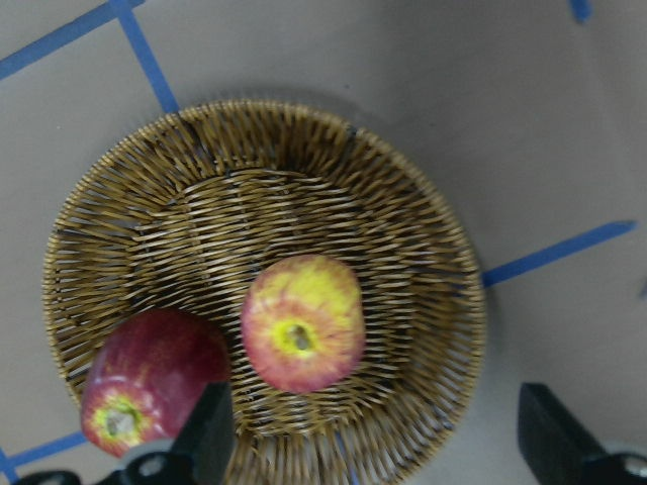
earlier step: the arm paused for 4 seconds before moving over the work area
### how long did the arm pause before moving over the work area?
4 seconds

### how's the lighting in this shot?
it's fairly dim, with the right side and corners looking darker and softer.

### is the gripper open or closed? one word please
open

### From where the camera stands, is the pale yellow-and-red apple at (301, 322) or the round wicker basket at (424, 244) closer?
the pale yellow-and-red apple

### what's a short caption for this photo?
fruit in a round woven basket

